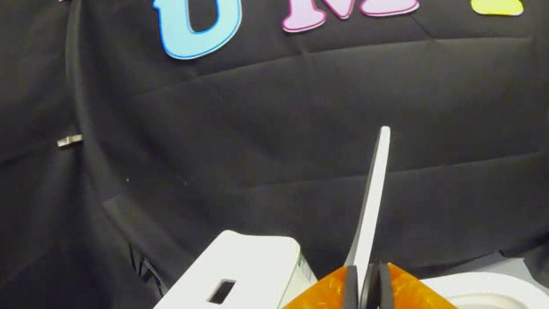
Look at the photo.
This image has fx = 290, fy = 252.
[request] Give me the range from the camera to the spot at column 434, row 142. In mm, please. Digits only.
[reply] 667
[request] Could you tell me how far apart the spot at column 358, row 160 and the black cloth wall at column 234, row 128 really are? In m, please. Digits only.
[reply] 0.360
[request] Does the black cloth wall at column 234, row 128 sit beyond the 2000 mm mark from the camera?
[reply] Nope
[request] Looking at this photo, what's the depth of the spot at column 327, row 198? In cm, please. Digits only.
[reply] 81.5
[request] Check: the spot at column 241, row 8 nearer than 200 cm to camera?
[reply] Yep
